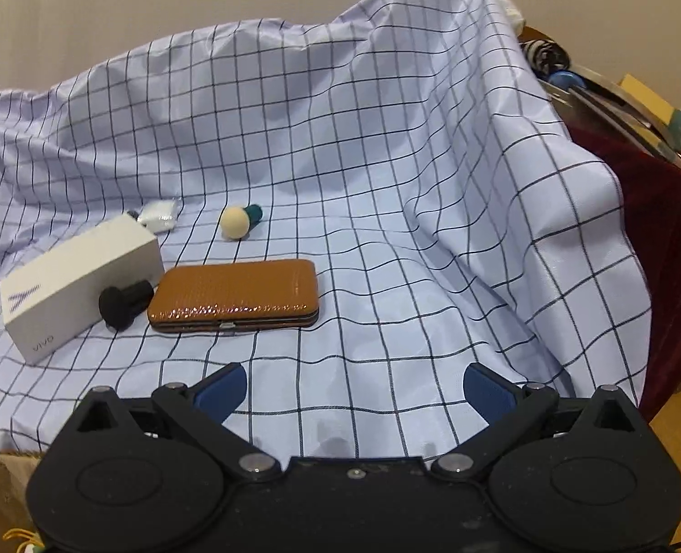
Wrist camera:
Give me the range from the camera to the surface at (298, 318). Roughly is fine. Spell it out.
two hundred sixty-nine millimetres
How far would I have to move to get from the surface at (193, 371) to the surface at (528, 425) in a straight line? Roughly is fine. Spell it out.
two hundred nineteen millimetres
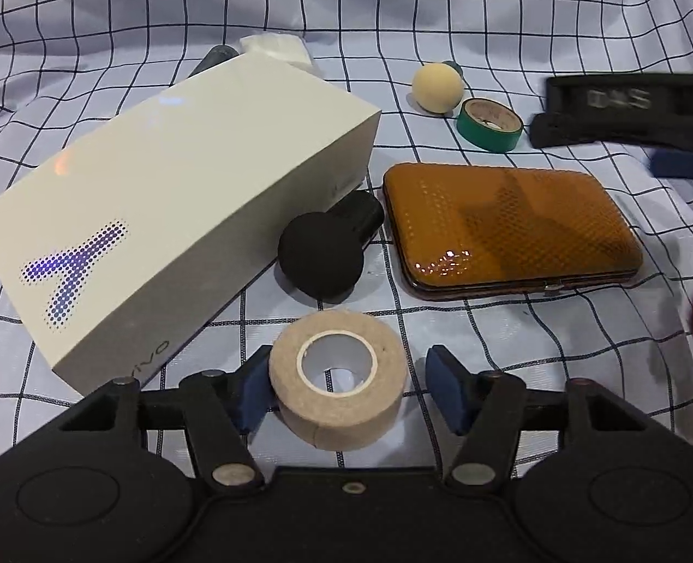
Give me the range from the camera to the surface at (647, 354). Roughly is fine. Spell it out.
one hundred sixty-seven millimetres
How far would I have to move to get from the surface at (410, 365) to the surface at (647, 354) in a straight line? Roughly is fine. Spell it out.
one hundred twenty-nine millimetres
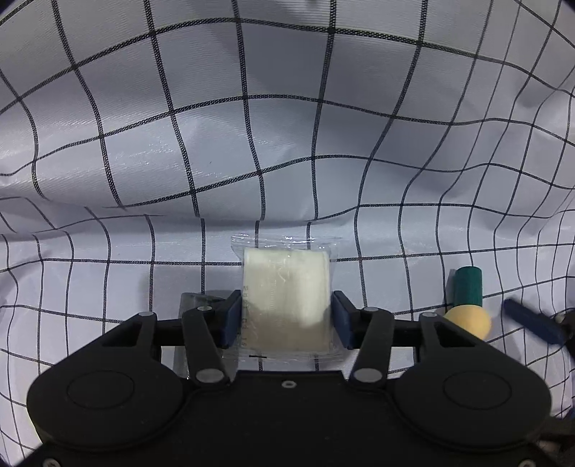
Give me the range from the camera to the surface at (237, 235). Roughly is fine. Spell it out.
one hundred seventy-two millimetres
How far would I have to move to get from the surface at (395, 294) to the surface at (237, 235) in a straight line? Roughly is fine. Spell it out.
one hundred fifteen millimetres
